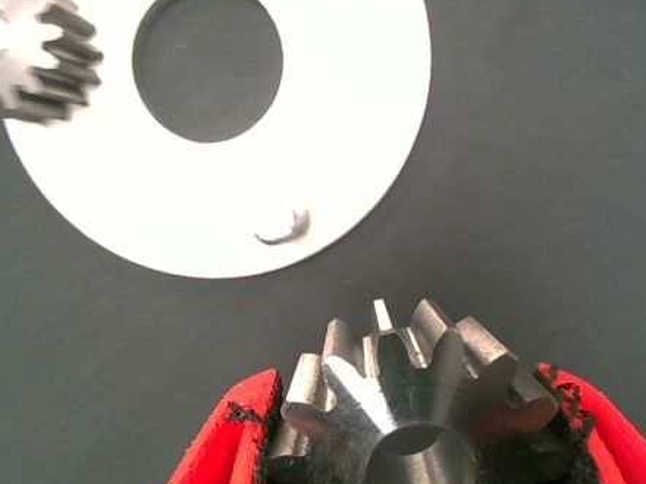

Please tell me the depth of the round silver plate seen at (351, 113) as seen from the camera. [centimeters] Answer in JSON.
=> {"value_cm": 17.6}
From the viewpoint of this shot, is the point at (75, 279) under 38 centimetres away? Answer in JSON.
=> {"value": true}
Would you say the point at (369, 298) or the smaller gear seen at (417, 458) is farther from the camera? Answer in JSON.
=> {"value": "point at (369, 298)"}
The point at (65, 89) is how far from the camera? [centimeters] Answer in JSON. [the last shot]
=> {"value_cm": 17.0}
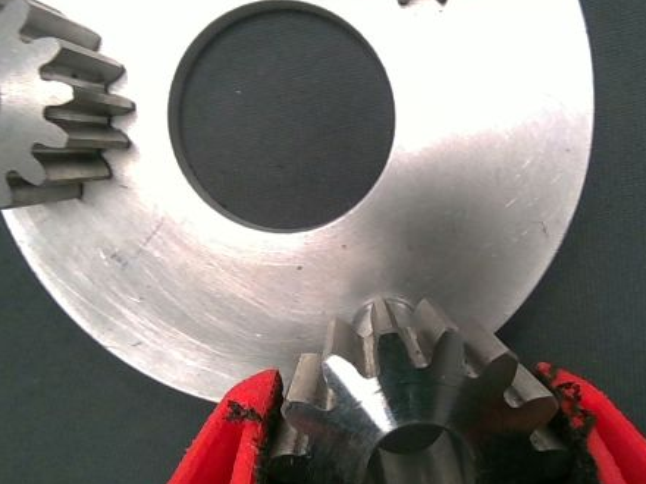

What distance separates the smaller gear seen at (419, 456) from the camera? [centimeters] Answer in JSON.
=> {"value_cm": 8.6}
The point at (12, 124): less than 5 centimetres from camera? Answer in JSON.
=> {"value": false}
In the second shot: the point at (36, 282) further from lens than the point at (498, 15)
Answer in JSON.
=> {"value": true}
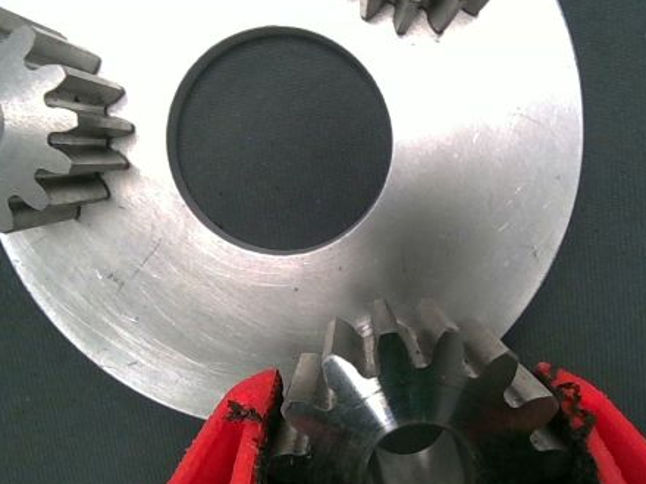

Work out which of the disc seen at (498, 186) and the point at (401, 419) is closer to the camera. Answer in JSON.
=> {"value": "point at (401, 419)"}
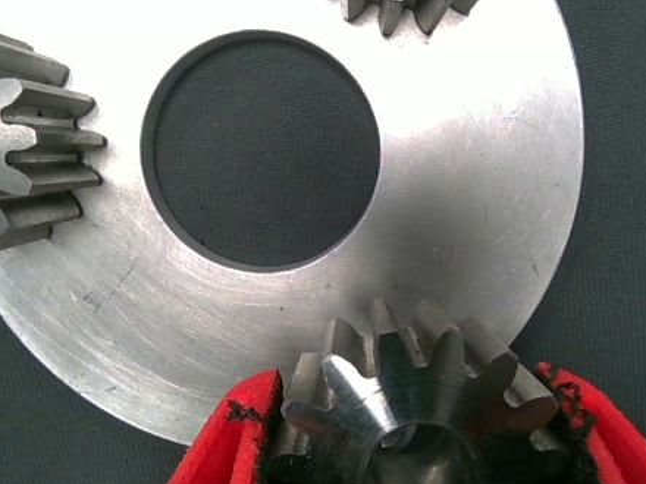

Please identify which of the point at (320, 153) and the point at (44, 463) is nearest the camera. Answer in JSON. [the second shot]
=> {"value": "point at (320, 153)"}
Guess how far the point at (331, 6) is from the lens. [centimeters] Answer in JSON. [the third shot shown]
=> {"value_cm": 12.2}
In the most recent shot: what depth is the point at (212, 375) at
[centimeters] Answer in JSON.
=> {"value_cm": 12.8}
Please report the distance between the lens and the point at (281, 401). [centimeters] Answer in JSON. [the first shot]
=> {"value_cm": 9.0}
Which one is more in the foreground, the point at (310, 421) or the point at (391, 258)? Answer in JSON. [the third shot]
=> {"value": "point at (310, 421)"}
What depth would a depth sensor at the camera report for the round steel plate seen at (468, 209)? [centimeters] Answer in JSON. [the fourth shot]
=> {"value_cm": 12.0}
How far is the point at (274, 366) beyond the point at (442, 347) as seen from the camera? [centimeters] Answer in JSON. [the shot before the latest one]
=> {"value_cm": 5.7}
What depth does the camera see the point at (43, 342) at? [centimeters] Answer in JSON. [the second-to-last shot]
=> {"value_cm": 14.5}
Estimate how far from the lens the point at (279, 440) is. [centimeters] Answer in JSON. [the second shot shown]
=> {"value_cm": 7.9}
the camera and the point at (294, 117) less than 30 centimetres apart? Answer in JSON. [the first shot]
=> {"value": true}
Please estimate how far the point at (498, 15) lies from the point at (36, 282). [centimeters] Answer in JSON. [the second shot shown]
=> {"value_cm": 12.6}
